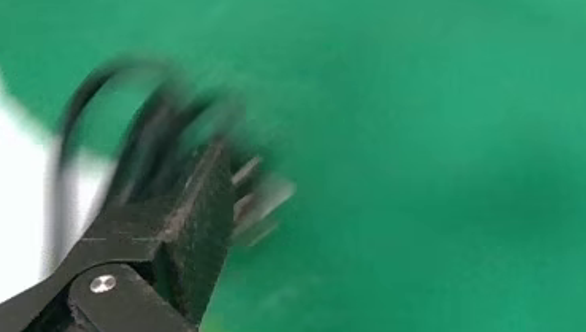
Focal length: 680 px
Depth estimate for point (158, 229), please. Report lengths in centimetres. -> About 12.7 centimetres.
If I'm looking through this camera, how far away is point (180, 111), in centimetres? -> The depth is 30.1 centimetres.
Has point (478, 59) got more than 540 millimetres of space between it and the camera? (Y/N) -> N
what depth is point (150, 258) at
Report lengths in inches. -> 4.7 inches, roughly.
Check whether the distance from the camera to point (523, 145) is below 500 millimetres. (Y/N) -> Y
